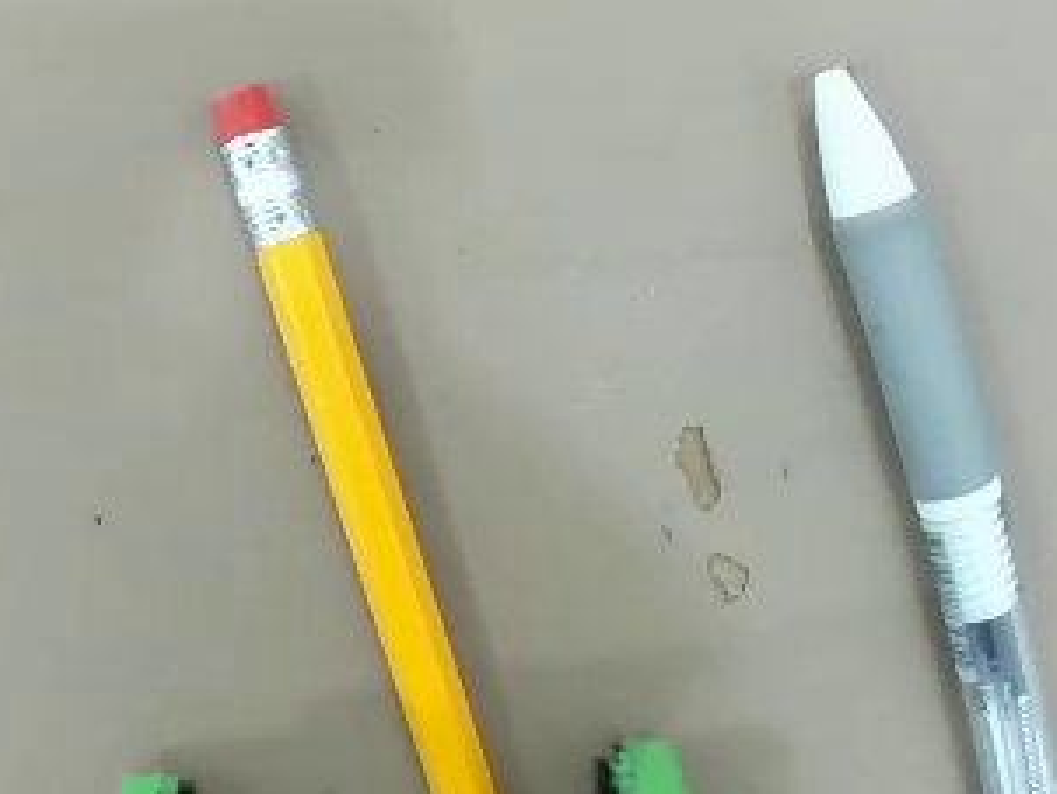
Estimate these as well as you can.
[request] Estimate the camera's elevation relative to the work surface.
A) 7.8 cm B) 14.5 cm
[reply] B
